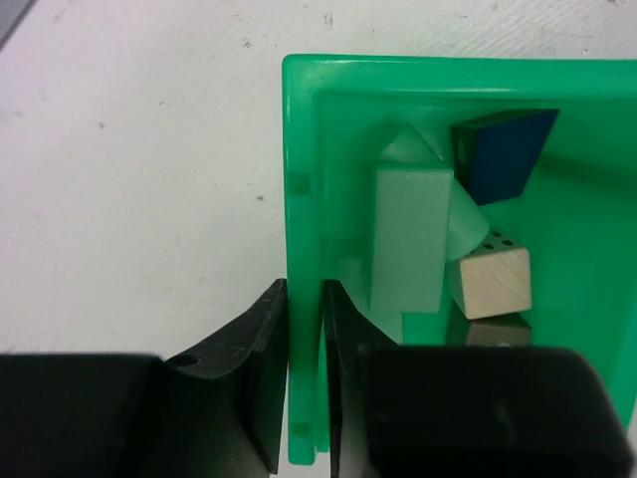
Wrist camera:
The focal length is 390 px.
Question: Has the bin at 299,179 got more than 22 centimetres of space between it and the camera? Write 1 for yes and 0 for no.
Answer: 0

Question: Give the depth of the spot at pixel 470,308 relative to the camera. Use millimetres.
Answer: 187

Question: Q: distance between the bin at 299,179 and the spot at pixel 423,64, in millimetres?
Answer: 45

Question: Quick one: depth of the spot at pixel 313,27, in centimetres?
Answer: 18

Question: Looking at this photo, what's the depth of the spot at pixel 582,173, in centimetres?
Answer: 15

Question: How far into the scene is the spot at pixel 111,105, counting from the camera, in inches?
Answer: 9

